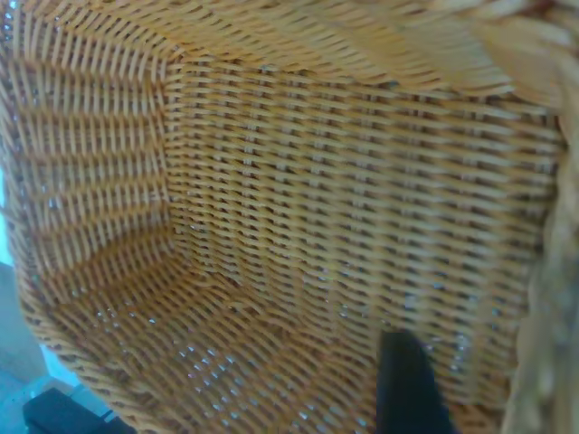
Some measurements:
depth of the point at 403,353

11 cm.

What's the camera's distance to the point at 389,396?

9 cm.

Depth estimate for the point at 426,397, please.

9 cm.

